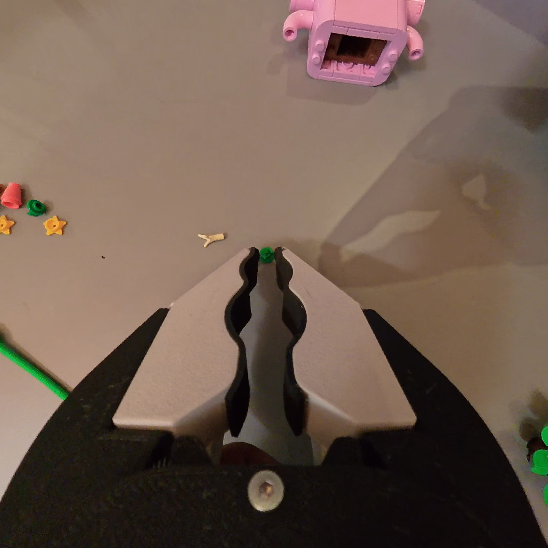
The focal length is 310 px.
Question: Camera distance of pixel (421,345)?
Answer: 0.159 m

Question: Which is closer to where the photo was taken from, pixel (72,274) or pixel (342,53)?
Answer: pixel (72,274)

Question: Less than 0.1 m between the lens and pixel (361,411)?
Answer: yep

